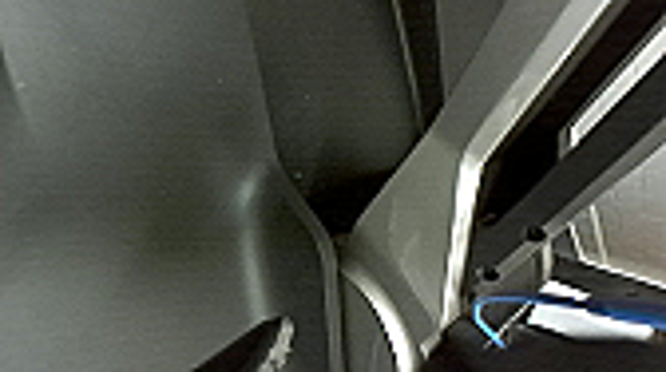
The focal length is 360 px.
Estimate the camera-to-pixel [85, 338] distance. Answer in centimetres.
17.8
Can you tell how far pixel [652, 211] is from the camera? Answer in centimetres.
131.8
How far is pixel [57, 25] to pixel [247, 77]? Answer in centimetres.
9.5
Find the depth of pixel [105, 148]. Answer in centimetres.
17.8
